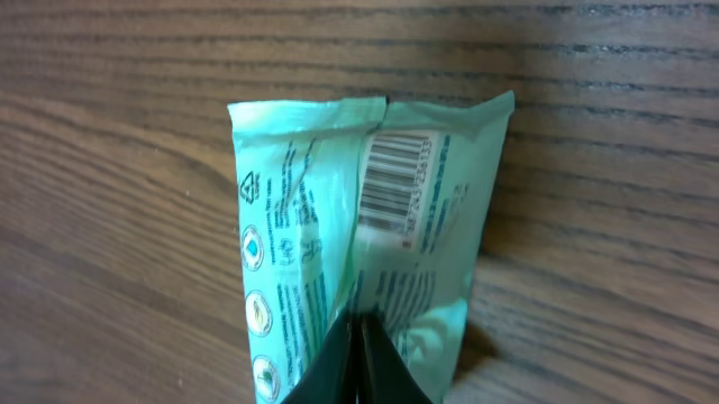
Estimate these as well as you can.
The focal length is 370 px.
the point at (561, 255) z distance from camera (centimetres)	9.9
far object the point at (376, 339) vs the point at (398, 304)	point at (398, 304)
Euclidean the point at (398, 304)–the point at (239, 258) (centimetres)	6.8
